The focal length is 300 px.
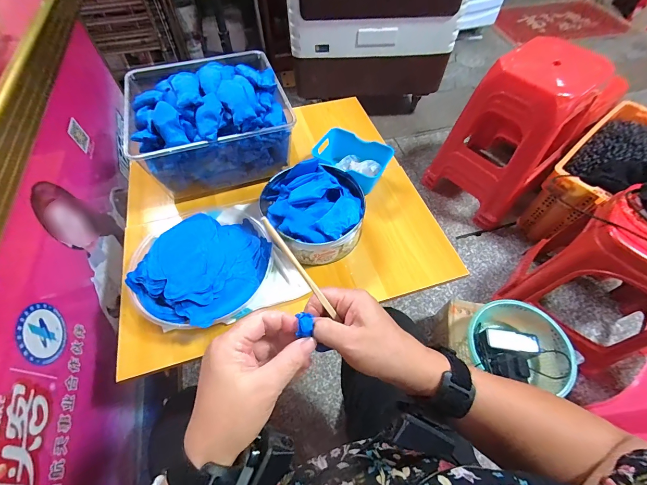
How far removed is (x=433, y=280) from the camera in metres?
0.539

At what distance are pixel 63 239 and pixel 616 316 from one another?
4.853ft

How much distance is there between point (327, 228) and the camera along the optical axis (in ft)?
1.655

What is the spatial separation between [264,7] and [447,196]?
4.011 ft

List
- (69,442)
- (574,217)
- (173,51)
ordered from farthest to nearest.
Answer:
1. (173,51)
2. (574,217)
3. (69,442)

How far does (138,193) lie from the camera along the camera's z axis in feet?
2.079

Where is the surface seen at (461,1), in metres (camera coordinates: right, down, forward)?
(0.491, -0.854, 1.069)

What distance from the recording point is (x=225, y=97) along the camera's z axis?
0.533m

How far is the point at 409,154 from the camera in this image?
4.616ft

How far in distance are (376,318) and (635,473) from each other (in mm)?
222

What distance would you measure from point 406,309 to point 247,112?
77.9 cm

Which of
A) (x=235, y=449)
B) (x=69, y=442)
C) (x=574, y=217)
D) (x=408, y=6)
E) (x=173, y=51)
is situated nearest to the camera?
(x=235, y=449)

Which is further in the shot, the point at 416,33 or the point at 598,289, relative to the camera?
the point at 416,33

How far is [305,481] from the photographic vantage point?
36.7 centimetres

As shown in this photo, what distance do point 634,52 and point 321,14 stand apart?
79.09 inches

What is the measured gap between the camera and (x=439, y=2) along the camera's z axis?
1.072 metres

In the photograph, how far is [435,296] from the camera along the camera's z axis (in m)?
1.028

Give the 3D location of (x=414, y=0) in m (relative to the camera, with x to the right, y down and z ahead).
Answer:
(0.323, -0.855, 1.065)

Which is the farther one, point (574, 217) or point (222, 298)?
point (574, 217)

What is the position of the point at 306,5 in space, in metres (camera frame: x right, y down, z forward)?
(-0.061, -0.832, 1.057)

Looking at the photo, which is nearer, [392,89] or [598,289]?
[598,289]

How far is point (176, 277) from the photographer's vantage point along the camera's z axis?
0.480 metres

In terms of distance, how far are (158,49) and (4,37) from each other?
88.3cm
